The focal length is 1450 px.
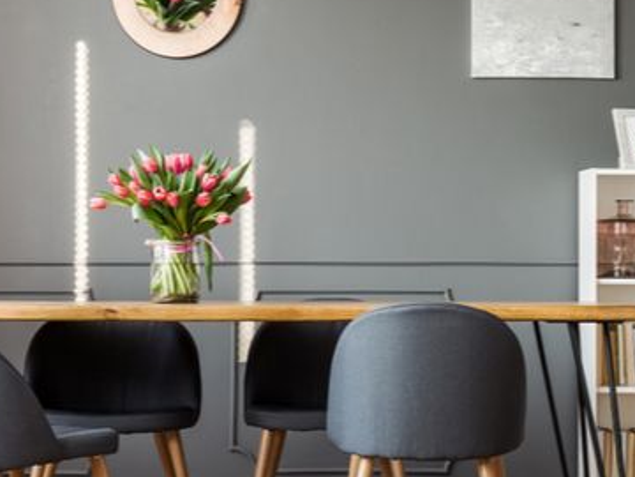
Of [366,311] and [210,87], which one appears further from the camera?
[210,87]

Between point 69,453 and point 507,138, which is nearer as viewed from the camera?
point 69,453

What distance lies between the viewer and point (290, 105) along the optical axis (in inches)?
205

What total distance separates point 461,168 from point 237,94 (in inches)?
33.2

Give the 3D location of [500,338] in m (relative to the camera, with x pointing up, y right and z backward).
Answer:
(-0.24, 0.43, -3.40)

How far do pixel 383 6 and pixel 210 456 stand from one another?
5.64 feet

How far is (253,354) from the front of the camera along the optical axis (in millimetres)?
4424

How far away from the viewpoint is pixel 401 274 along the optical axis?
517cm

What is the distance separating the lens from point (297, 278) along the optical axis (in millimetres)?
5152

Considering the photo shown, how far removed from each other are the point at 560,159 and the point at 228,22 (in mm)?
1281

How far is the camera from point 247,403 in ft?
14.1

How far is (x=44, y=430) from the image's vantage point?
3285 millimetres

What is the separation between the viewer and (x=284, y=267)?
5.16m

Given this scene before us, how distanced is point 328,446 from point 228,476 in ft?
1.21

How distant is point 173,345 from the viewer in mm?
4345

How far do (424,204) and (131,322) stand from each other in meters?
1.28

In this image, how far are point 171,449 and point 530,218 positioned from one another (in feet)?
5.82

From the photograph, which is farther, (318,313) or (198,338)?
(198,338)

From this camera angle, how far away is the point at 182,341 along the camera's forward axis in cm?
434

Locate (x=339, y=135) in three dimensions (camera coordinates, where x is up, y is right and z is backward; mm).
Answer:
(368, 80, -5195)

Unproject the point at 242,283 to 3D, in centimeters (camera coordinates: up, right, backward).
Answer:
(-16, -26, -515)
